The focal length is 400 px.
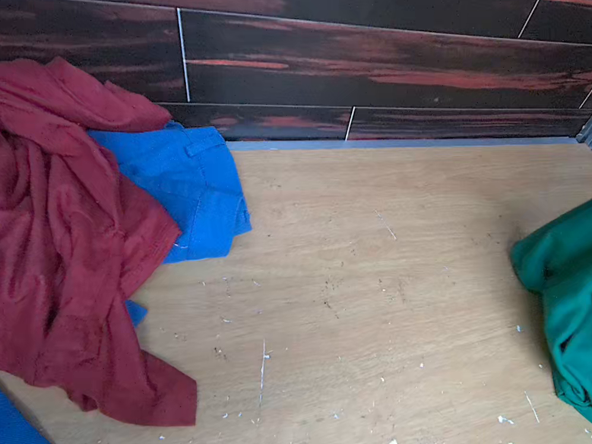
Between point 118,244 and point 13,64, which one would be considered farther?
point 13,64

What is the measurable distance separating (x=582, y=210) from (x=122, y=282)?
45.8cm

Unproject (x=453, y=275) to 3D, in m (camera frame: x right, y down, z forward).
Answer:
(0.199, 0.063, 0.475)

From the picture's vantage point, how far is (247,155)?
1.836 ft

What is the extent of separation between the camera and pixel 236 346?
1.263 ft

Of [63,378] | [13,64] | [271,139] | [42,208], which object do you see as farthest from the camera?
[271,139]

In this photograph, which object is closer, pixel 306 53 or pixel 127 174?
pixel 127 174

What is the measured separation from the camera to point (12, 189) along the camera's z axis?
355mm

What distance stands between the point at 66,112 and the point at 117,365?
0.788 ft

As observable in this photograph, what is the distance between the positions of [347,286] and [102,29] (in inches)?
14.01

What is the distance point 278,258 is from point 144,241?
0.463ft

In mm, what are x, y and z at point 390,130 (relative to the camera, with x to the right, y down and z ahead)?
(151, -132, 619)

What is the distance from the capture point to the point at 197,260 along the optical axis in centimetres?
43.9

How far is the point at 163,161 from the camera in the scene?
47.3 centimetres

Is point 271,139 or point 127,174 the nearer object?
point 127,174

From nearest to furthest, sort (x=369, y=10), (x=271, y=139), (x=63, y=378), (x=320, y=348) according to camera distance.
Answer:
(x=63, y=378) → (x=320, y=348) → (x=369, y=10) → (x=271, y=139)

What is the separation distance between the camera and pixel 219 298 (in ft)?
1.37

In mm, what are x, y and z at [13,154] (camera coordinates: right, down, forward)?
(-235, -51, 375)

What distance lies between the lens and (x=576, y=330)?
1.217 ft

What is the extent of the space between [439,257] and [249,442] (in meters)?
0.30

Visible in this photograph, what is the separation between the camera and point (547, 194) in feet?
2.01

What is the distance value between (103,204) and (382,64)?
37.2cm

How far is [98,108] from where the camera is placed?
0.45 meters
